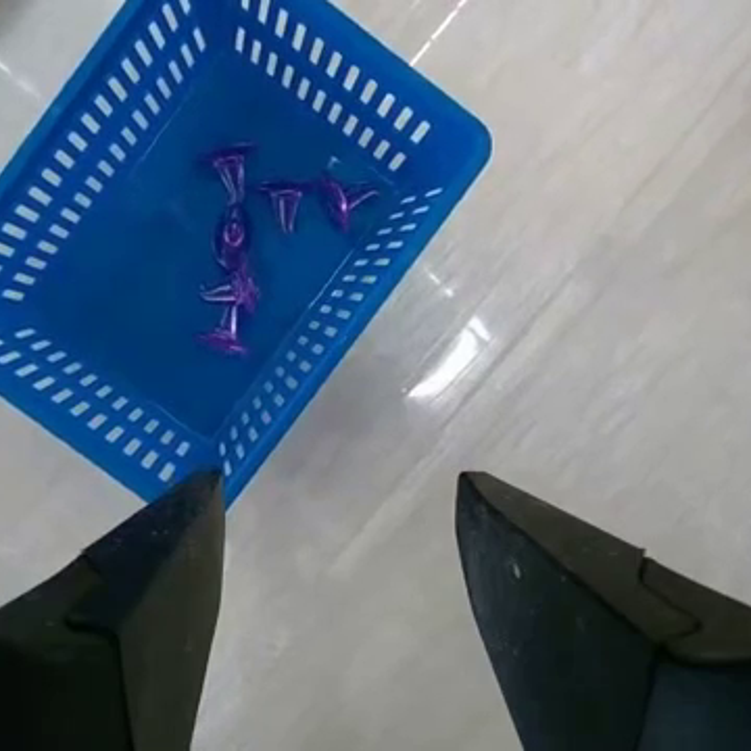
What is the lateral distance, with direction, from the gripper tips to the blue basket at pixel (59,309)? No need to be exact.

Left 9 centimetres

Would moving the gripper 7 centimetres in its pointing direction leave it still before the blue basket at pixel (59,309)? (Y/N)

Y

